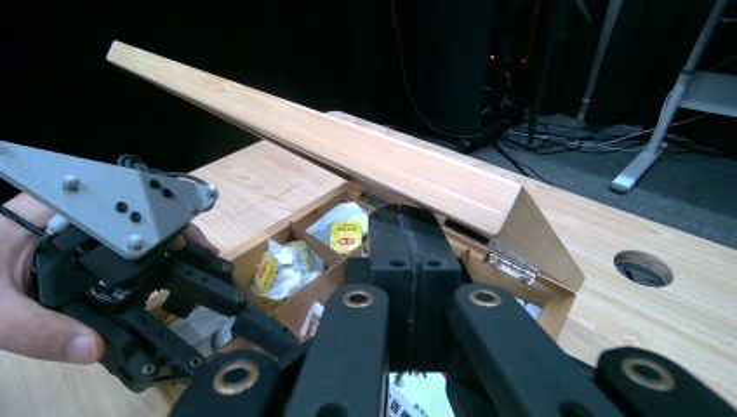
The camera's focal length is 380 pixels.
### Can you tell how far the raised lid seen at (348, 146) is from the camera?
About 91 millimeters.

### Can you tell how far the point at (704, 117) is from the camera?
About 1710 millimeters.

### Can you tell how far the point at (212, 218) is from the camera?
About 471 millimeters.

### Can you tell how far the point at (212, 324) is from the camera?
About 253 millimeters.

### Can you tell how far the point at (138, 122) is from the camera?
About 940 millimeters.

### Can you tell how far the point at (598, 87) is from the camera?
About 1876 millimeters.

